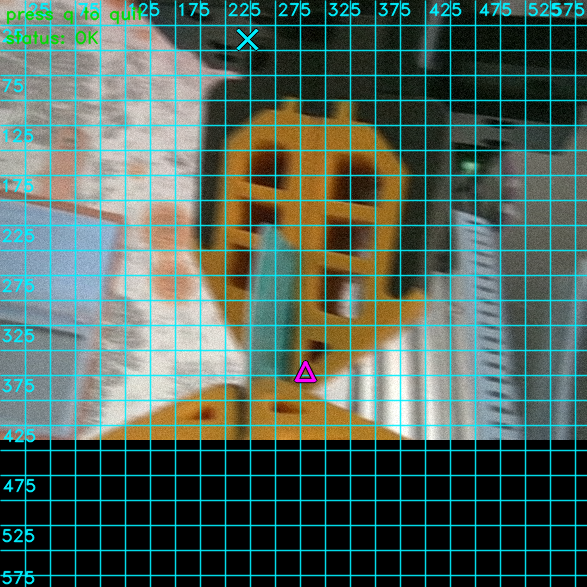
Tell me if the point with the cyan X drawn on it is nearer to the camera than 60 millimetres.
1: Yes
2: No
2
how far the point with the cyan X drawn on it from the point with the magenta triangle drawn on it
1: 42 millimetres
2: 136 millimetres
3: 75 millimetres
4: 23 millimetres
3
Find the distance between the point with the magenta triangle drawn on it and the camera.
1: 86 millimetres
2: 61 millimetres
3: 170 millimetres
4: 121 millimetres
4
